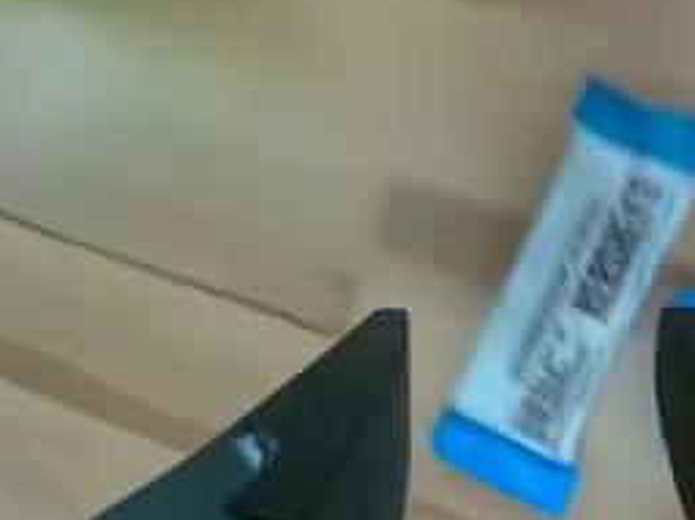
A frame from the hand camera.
Operator: Tell me how far it is between point [42, 295] and point [598, 110].
Options: 6.2 inches | 8.9 inches | 4.3 inches
Robot: 6.2 inches
Operator: Tell me how far it is between point [524, 216] and point [611, 110].
Options: 1.3 inches | 1.8 inches
Robot: 1.3 inches
Operator: Tell me how far it is between point [611, 300] and point [546, 102].
Options: 1.8 inches | 3.9 inches | 0.9 inches
Robot: 1.8 inches
Operator: is point [611, 110] more distant from the lens than point [42, 295]
Options: No | Yes
Robot: No
Operator: How far away from the viewer does point [546, 102] sit?
Options: 7.7 inches | 4.7 inches
Robot: 7.7 inches
Operator: In this picture, how far from the camera is point [524, 216]?
Options: 7.9 inches | 37.0 inches | 17.1 inches
Robot: 7.9 inches
Operator: I want to know how far point [598, 110] is from the camera.
Options: 7.4 inches | 3.0 inches | 4.7 inches | 11.6 inches
Robot: 7.4 inches
Operator: What's the range from the camera to point [611, 300]?
Options: 7.3 inches | 4.1 inches
Robot: 7.3 inches
